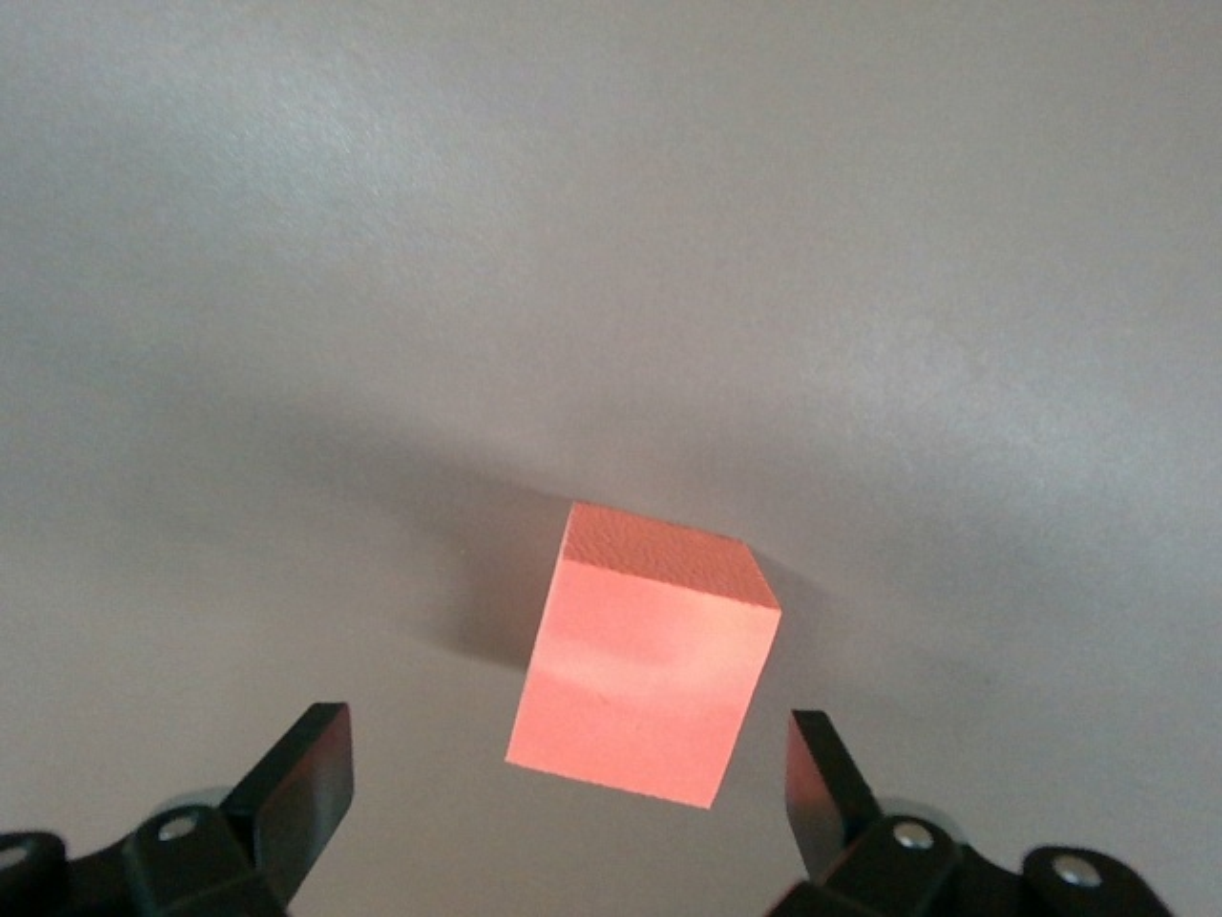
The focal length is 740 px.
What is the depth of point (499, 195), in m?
0.228
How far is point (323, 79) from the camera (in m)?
0.221
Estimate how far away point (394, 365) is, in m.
0.239
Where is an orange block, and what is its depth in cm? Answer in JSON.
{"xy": [663, 612], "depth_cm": 19.3}
